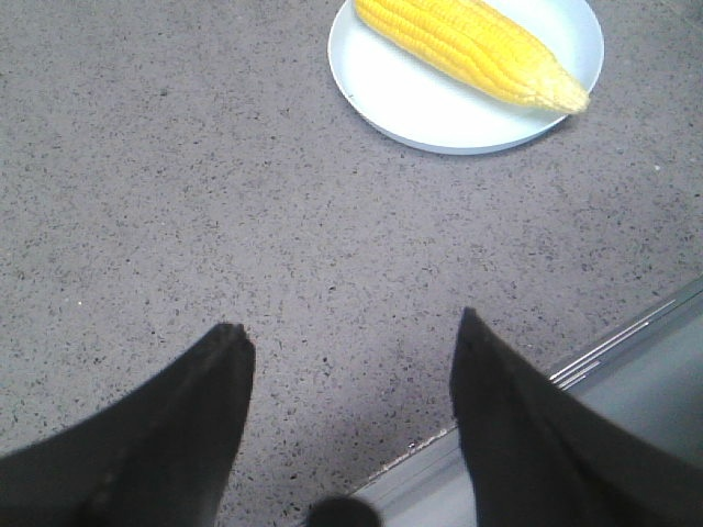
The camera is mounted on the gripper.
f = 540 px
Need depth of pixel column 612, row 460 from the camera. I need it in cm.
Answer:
7.0
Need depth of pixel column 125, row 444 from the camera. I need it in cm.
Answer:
7.2
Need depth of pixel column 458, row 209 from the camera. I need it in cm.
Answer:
32.8
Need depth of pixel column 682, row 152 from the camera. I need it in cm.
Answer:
33.4
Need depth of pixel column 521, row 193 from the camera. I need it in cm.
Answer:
33.0
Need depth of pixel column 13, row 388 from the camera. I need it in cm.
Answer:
29.9
